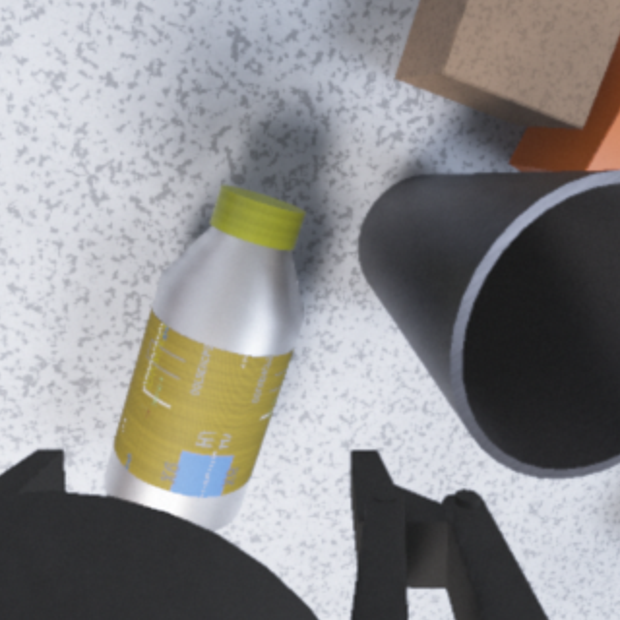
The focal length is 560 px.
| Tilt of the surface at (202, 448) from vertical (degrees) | 89 |
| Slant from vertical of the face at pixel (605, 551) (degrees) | 90 |
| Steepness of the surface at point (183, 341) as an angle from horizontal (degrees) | 37 |
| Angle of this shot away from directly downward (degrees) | 25 |
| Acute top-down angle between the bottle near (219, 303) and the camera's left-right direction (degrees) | 71 |
